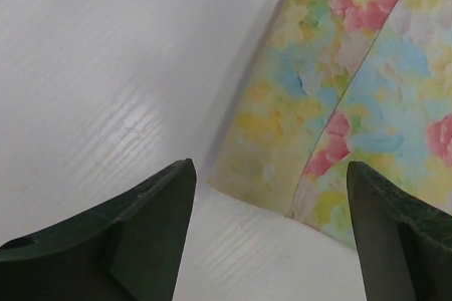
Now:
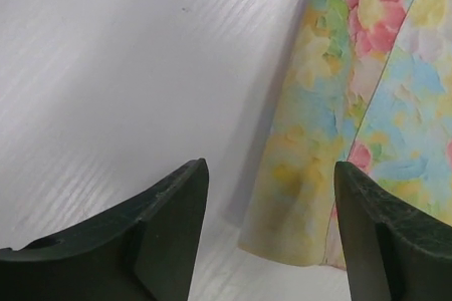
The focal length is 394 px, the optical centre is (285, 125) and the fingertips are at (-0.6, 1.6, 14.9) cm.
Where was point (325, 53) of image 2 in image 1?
[301, 21]
